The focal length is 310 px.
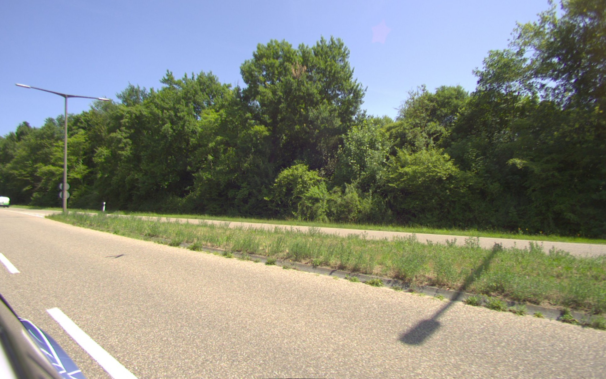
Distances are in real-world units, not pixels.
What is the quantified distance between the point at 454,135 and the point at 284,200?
42.2 ft

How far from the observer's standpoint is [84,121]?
182 ft

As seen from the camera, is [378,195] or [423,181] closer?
[423,181]

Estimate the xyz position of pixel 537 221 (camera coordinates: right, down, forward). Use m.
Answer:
(11.83, 1.58, 15.56)

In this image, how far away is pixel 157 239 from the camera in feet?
33.6

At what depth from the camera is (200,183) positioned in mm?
30669

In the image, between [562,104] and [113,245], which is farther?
[562,104]

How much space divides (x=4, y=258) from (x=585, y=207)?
71.7 feet

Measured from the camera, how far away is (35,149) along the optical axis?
57.4 metres

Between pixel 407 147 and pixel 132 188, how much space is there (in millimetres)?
33608

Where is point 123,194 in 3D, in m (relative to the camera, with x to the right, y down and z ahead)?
(-22.40, 0.71, 40.36)

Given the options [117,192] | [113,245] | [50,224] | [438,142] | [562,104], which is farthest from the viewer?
[117,192]

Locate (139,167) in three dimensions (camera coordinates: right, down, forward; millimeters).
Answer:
(-18934, -2438, 37413)

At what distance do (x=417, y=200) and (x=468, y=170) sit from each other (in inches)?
135

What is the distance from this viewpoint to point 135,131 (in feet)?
133

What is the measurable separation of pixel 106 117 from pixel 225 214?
27350 millimetres

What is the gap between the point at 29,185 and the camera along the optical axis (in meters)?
59.4

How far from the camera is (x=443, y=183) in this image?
62.4ft

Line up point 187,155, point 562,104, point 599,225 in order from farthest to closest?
point 187,155
point 562,104
point 599,225

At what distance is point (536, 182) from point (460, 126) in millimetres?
7103

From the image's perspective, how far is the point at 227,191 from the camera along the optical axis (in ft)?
98.4

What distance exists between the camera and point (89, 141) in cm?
5268

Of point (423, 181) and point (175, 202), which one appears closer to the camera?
point (423, 181)
